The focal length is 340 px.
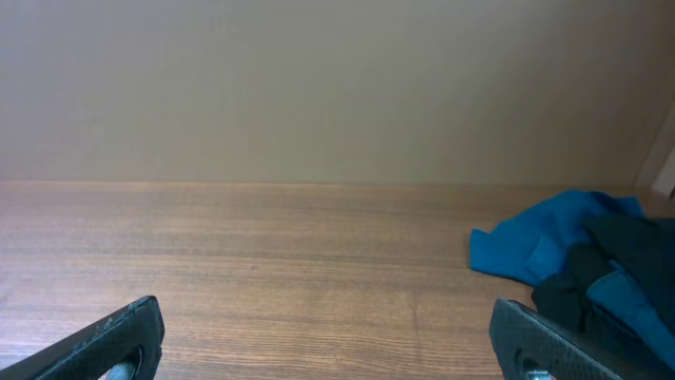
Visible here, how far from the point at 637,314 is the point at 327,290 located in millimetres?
281

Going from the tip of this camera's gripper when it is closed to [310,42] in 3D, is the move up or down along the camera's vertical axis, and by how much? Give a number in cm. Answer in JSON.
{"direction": "up", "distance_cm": 25.8}

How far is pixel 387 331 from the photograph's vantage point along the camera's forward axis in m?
0.32

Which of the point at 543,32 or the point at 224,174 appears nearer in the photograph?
the point at 543,32

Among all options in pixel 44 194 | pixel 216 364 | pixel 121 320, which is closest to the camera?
pixel 121 320

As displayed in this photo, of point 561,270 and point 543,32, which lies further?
point 543,32

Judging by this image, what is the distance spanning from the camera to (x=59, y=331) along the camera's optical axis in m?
0.32

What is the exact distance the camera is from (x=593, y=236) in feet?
1.37

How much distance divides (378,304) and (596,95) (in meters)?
0.49

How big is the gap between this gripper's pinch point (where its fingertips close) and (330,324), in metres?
0.26

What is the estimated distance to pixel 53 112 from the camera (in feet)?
1.95

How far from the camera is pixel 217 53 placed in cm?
53.6

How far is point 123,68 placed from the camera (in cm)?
55.3

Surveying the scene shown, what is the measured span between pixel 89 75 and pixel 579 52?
777 millimetres

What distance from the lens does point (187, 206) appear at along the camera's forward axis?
21.76 inches

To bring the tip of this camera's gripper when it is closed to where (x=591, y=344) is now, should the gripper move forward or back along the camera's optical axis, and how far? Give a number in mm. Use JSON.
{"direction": "back", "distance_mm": 27}

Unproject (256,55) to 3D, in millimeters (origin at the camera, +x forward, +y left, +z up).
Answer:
(534, 121, 209)

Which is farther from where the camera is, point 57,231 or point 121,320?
point 57,231

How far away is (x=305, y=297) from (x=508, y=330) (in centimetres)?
29.9

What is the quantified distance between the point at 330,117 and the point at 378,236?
0.729 ft

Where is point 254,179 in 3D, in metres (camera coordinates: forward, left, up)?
(0.633, 0.147, 0.016)

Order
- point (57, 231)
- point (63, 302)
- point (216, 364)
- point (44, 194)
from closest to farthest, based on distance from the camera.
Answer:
point (216, 364) < point (63, 302) < point (57, 231) < point (44, 194)

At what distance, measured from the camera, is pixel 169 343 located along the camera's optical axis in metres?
0.31

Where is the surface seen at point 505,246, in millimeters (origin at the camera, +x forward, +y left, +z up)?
(432, -217, -73)

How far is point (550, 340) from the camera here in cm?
7.2

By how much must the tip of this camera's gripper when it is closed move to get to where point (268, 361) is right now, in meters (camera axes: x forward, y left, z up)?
(0.199, 0.057, -0.114)

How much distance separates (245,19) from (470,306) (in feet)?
1.62
